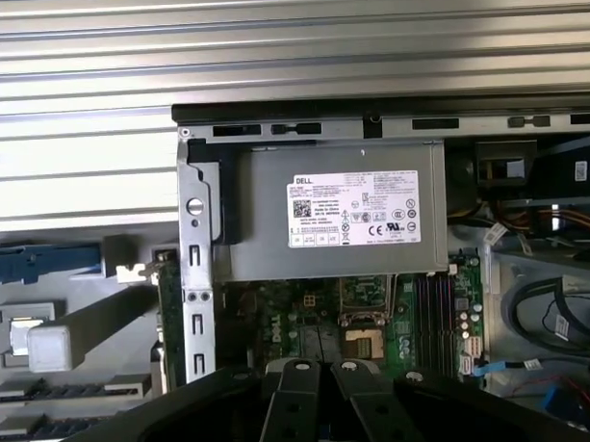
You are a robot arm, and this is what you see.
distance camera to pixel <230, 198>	213 millimeters.
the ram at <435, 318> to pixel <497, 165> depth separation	134 millimeters.
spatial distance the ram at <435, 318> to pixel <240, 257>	232 millimeters.
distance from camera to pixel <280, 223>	223 millimeters.
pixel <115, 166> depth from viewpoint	375 millimeters.
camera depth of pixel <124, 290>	351 millimeters.
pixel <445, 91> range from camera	379 millimeters.
